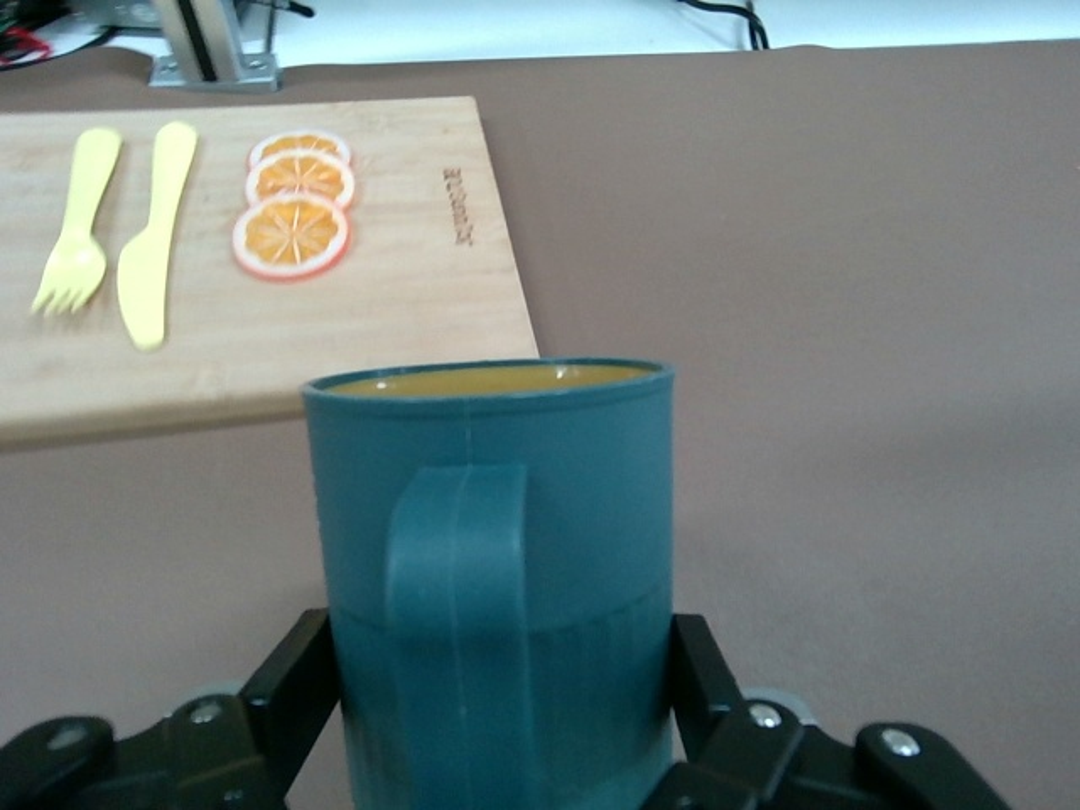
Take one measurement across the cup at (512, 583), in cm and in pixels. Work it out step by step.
True size ~ 6.8 cm
Opposite edges: (328, 583), (670, 583)
Size in the image = 670 - 328 = 342 px
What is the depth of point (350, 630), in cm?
12.3
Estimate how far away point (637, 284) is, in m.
0.352
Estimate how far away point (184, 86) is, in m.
0.435
